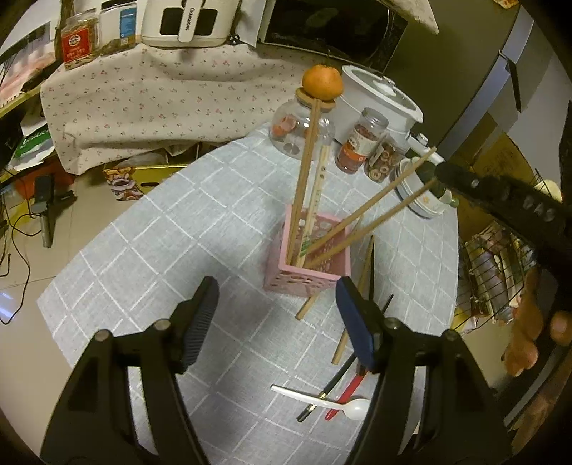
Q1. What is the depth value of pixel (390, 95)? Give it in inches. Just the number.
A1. 15.7

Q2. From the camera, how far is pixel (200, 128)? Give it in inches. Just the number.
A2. 20.3

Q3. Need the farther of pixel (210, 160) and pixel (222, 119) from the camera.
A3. pixel (222, 119)

